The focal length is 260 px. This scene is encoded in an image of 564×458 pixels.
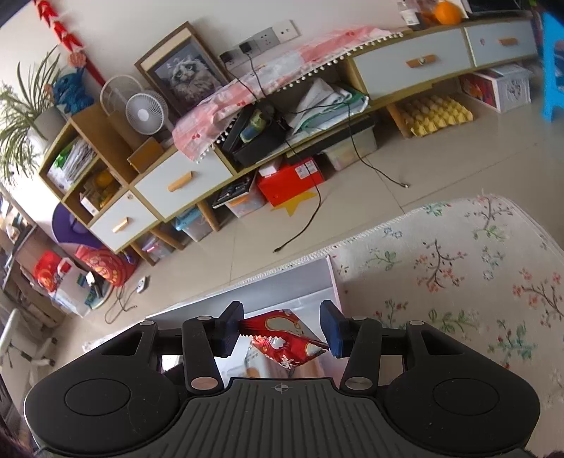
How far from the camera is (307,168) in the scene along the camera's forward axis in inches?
35.97

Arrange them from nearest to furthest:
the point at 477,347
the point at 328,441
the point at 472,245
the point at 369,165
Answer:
1. the point at 328,441
2. the point at 477,347
3. the point at 472,245
4. the point at 369,165

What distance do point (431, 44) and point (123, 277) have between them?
1.80 metres

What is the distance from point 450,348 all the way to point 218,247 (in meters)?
1.03

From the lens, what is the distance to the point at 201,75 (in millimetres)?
867

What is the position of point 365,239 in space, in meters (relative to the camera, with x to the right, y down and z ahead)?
(0.089, -0.004, 0.275)

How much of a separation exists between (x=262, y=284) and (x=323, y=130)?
0.69 m

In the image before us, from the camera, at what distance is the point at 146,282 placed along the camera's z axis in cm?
118.9

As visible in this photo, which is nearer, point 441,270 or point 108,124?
point 441,270

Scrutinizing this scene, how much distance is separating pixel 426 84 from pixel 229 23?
772 mm

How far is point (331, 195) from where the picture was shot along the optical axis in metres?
0.89

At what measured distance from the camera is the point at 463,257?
0.20m

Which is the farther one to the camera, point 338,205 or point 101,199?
point 101,199

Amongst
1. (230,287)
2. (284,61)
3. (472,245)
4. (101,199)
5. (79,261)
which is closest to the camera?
(472,245)

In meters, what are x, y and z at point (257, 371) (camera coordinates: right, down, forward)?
(-0.019, 0.097, 0.182)

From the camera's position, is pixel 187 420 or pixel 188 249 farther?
pixel 188 249

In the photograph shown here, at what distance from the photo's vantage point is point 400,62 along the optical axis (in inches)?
25.33

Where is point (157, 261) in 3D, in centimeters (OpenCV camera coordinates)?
(-64.8, 9.6, 125.3)

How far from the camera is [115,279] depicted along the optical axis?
129.4 cm

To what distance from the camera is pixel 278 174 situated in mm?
926

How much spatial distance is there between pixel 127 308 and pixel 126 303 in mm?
40

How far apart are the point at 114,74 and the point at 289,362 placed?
1.29 m

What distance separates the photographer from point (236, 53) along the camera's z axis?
81.5cm
